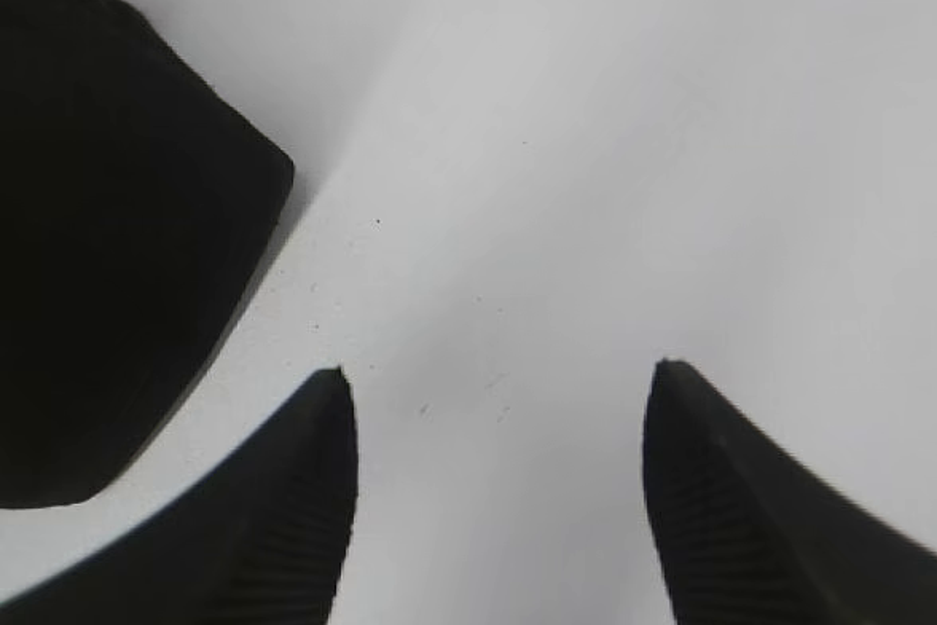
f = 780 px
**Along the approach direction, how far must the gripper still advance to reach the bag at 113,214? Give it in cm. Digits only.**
9.3

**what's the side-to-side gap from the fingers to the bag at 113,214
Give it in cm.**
left 9.9

